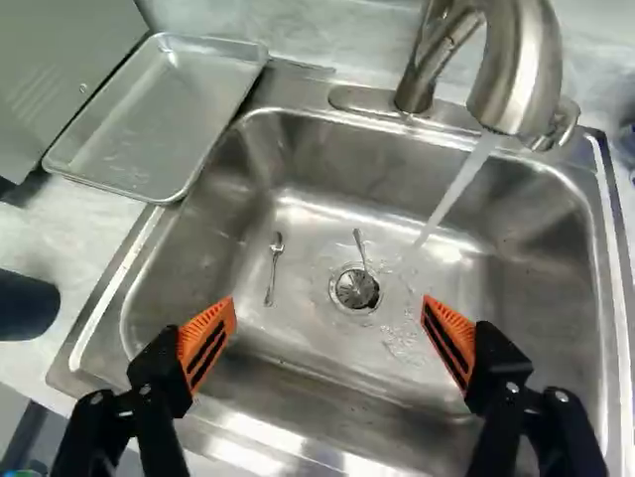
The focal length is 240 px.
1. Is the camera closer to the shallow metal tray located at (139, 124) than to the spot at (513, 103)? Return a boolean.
false
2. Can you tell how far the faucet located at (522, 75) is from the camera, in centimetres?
The faucet located at (522, 75) sits about 13.1 cm away.
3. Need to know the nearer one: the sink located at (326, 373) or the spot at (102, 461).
The nearer one is the spot at (102, 461).
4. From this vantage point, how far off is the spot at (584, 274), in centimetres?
It's about 29.0 cm away.
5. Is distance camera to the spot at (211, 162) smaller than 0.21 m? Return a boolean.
false
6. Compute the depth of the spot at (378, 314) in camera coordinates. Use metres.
0.477 m or so.
